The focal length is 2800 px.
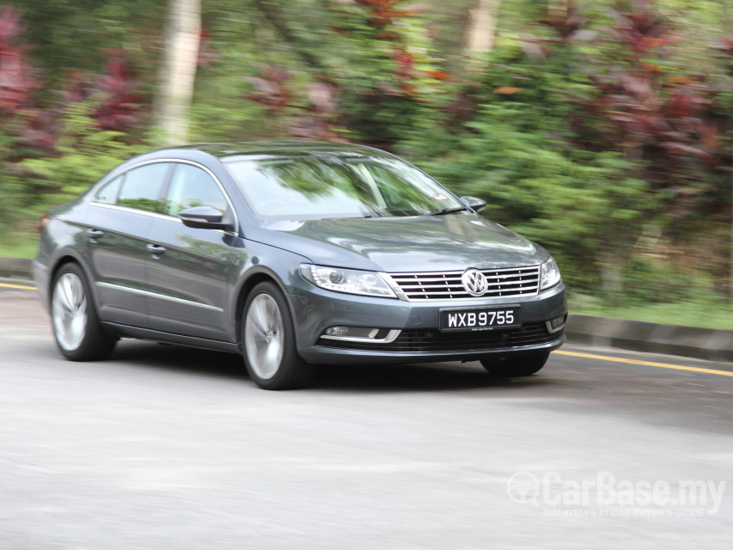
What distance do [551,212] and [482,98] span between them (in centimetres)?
419

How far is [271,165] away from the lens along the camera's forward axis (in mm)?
19502

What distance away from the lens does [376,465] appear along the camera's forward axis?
43.7ft

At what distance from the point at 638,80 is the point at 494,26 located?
22.3 m

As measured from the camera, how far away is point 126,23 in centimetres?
4617

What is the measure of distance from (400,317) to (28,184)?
22596mm

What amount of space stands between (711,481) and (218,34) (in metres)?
32.5

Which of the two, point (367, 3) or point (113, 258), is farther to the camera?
point (367, 3)

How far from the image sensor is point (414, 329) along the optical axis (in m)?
16.8

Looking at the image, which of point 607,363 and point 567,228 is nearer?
point 607,363

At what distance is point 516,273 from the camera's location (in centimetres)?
1750

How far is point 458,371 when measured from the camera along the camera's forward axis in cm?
1940

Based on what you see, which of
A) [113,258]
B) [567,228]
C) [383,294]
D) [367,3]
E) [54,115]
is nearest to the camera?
[383,294]

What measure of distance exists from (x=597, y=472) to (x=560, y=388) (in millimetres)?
4959

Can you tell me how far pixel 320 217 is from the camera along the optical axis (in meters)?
18.4

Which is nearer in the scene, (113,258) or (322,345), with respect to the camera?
(322,345)

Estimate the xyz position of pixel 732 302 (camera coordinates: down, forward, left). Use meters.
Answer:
(0.25, 24.79, -3.25)

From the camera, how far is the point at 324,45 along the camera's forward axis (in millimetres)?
37220

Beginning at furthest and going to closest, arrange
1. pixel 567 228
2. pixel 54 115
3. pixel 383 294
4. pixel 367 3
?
1. pixel 54 115
2. pixel 367 3
3. pixel 567 228
4. pixel 383 294

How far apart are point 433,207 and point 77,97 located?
20.7 meters

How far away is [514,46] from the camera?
98.9ft

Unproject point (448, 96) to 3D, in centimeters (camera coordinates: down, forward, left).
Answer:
(-199, 3120, -91)

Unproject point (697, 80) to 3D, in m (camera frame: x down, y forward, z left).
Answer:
(-1.94, 27.84, -3.29)
